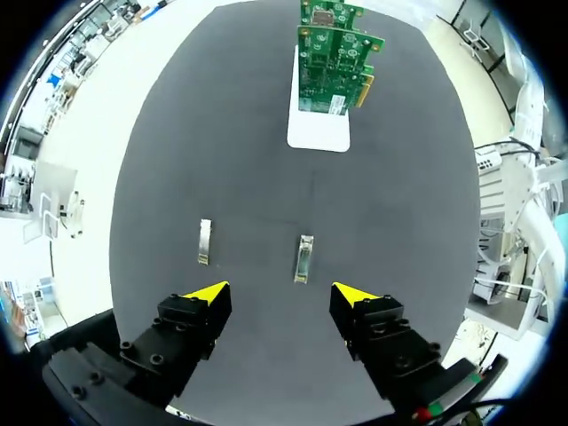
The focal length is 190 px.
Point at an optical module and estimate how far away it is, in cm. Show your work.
Location: (304, 259)
Edge pixels: (300, 282), (307, 235)
Apparent size = √((307 - 300)² + (282 - 235)²) = 48 px
True size ≈ 5.7 cm
Depth = focal length × true size / apparent size = 190 × 5.7 / 48 = 22.6 cm
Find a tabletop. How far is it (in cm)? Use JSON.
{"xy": [222, 133], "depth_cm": 23.5}
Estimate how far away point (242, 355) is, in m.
0.209
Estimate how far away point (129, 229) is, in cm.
23.3
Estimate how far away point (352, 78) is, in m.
0.127
